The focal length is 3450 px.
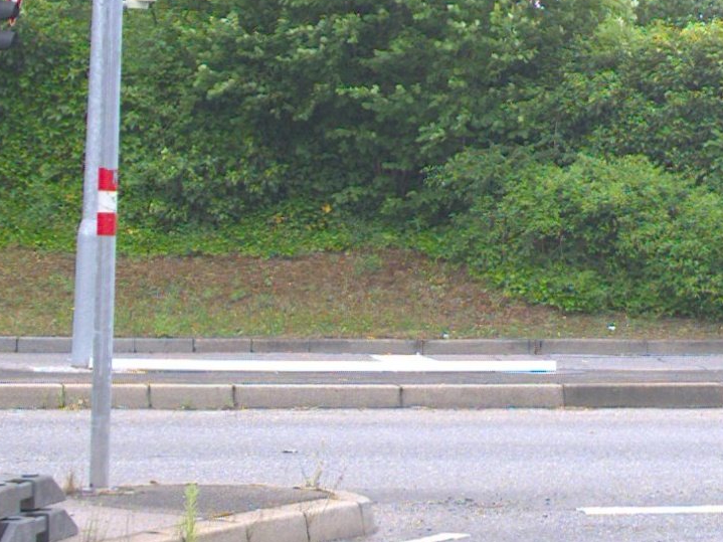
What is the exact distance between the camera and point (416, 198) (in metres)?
33.3

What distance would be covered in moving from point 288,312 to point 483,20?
3.30 metres

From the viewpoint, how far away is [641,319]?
31.3 meters

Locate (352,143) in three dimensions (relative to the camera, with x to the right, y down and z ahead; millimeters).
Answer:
(-88, -1233, 33402)

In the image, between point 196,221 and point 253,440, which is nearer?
point 253,440

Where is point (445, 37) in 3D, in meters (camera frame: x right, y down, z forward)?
(0.79, -2.18, 32.43)

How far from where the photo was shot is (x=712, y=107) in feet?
106

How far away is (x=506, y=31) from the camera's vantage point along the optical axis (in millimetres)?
32051

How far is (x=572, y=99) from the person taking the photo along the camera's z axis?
32634 mm

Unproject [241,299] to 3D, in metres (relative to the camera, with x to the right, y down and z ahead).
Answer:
(-1.09, 0.26, 31.57)

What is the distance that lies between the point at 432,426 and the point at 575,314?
472 inches

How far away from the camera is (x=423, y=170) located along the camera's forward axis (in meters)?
33.6

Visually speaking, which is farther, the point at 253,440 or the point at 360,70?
the point at 360,70

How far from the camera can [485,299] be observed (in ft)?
104

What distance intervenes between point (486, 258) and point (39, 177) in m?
4.44

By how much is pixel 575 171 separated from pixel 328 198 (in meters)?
2.66

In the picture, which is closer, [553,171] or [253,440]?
[253,440]

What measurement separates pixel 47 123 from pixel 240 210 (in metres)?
2.12

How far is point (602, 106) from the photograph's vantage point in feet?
107

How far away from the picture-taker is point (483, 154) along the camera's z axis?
33076 millimetres

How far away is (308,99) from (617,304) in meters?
3.63
